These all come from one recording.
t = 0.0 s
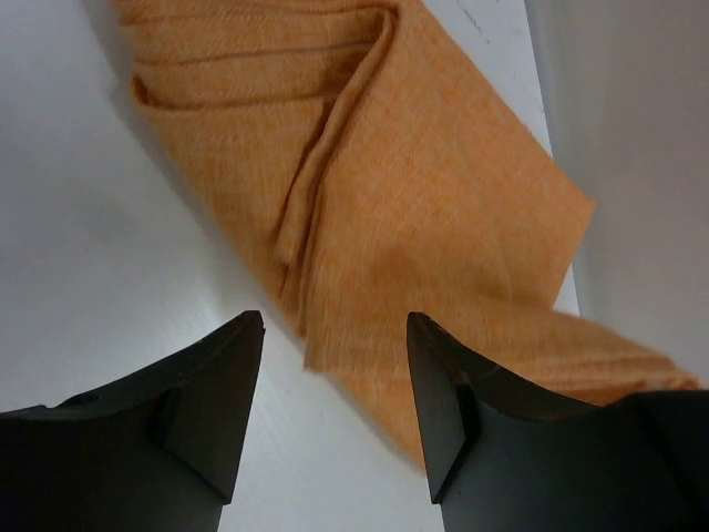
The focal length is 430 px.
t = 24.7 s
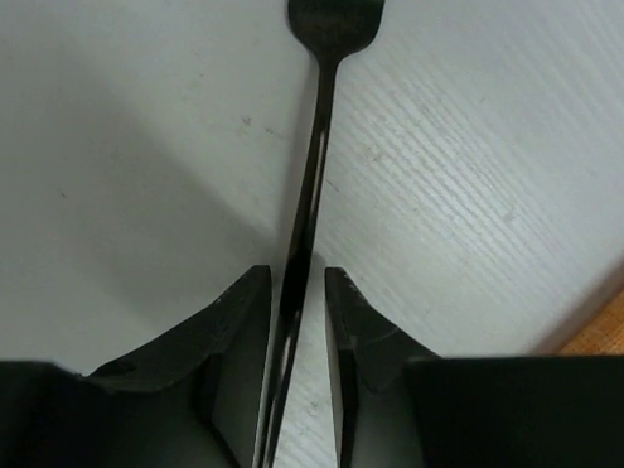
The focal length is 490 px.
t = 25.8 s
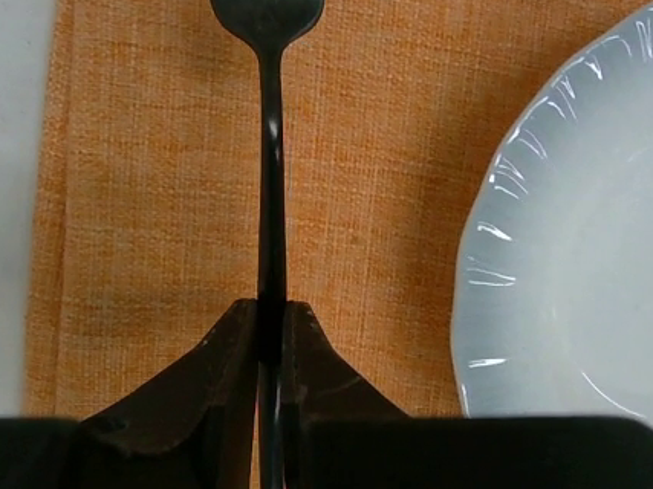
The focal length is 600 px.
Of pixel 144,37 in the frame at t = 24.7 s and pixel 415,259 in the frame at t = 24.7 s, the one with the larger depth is pixel 415,259 in the frame at t = 24.7 s.
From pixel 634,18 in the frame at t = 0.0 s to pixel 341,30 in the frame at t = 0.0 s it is 25 centimeters.
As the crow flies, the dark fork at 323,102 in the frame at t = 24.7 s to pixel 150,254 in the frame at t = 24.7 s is 7 centimeters.
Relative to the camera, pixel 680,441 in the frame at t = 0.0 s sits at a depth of 3 centimeters.
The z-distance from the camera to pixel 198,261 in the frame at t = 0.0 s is 20 centimeters.
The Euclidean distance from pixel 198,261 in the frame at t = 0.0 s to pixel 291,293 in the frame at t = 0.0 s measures 5 centimeters.
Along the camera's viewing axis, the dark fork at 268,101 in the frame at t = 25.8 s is 14 centimeters out.
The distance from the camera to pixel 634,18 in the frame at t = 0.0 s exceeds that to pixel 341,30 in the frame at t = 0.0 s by 10 centimeters.
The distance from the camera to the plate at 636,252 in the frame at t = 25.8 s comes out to 19 centimeters.
